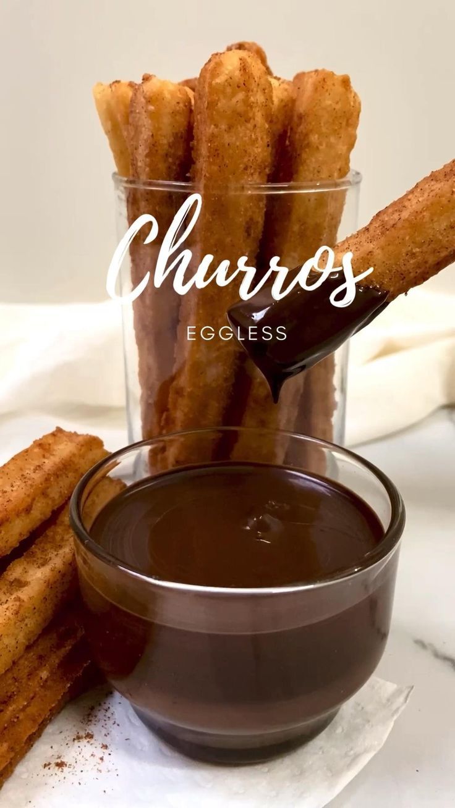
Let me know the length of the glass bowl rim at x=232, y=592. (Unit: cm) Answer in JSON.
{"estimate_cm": 8.9}

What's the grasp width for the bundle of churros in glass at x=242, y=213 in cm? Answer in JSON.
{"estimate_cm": 7.3}

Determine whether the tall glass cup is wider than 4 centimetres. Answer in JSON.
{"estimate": true}

